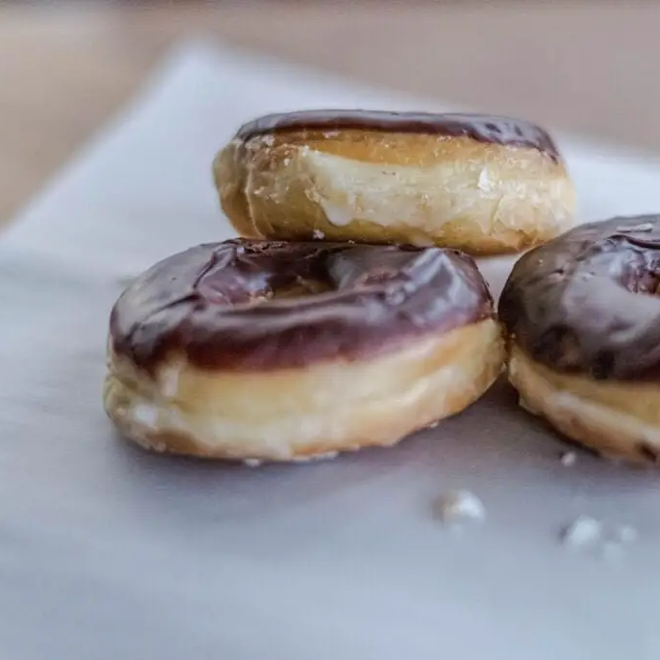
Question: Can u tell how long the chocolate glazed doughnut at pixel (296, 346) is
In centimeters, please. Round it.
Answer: 9

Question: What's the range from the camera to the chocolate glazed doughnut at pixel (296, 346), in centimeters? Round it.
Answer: 37

